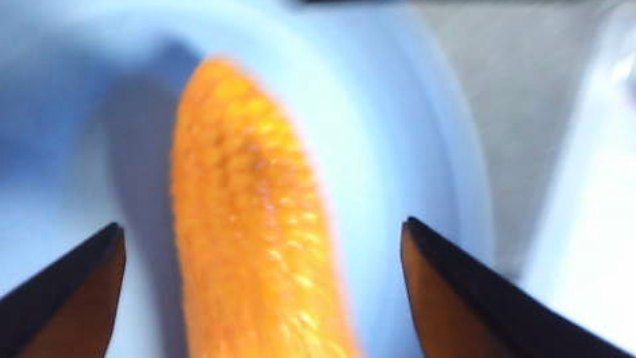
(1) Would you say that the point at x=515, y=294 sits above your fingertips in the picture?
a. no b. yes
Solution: a
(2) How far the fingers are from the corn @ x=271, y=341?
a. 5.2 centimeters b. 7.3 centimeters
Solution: a
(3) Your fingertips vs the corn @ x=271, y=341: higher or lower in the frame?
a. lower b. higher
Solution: b
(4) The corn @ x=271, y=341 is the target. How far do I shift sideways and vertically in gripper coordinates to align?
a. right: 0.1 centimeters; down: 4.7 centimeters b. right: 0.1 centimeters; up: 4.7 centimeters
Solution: a
